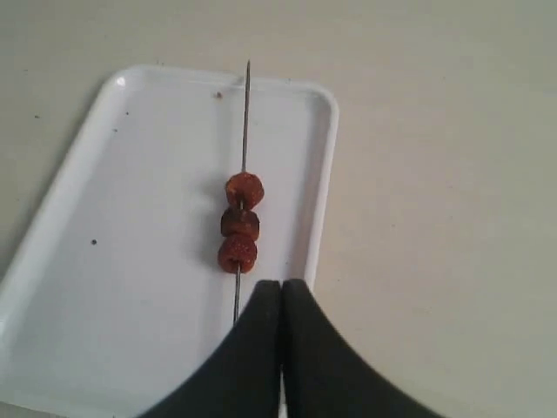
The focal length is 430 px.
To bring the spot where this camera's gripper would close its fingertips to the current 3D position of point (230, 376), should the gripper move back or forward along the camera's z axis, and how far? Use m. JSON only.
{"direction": "back", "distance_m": 0.048}

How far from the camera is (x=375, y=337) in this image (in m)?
0.257

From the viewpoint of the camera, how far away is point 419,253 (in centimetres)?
28.1

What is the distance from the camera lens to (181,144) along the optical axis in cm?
32.8

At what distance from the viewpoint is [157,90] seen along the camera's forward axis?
356 millimetres

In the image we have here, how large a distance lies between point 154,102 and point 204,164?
0.076m

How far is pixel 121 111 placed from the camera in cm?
34.7

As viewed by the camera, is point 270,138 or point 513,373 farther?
point 270,138

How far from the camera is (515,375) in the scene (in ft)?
0.800

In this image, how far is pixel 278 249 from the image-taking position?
28.3 centimetres

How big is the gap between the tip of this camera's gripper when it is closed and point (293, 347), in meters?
0.036

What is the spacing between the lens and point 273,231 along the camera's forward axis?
0.290 metres

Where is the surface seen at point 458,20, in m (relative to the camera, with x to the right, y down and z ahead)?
(0.160, -0.152, 0.383)

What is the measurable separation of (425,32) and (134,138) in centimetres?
26.2

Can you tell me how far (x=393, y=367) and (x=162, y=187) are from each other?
193 mm

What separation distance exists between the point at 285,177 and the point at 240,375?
9.52 inches

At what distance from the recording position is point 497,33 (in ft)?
1.225

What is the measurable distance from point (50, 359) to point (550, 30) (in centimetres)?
45.5

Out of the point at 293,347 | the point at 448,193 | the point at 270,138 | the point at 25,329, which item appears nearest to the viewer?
the point at 293,347

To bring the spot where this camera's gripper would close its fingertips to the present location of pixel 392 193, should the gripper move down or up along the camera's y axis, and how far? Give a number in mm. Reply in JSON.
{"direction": "up", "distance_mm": 33}

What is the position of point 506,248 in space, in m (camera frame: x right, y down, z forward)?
(0.149, 0.036, 0.281)

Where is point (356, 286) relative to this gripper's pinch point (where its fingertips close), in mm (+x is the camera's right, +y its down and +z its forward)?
(49, 26, 152)

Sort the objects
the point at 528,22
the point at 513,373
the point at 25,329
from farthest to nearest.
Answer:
the point at 528,22, the point at 25,329, the point at 513,373

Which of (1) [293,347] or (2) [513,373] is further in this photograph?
(2) [513,373]

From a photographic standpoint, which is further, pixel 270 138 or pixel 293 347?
pixel 270 138

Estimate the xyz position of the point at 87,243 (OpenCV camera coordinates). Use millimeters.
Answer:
(-128, 34, 293)

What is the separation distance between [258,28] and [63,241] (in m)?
0.241
